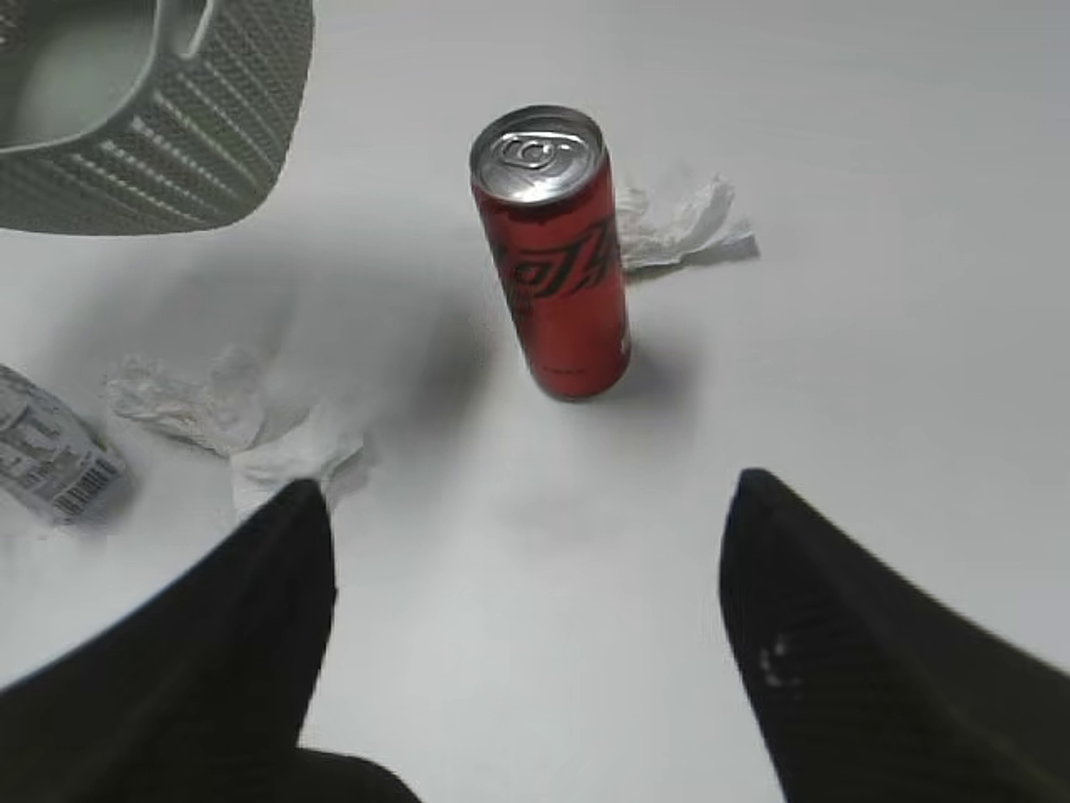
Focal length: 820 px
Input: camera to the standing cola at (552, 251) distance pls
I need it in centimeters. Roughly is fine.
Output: Its depth is about 32 centimeters.
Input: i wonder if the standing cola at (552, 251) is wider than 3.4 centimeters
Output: yep
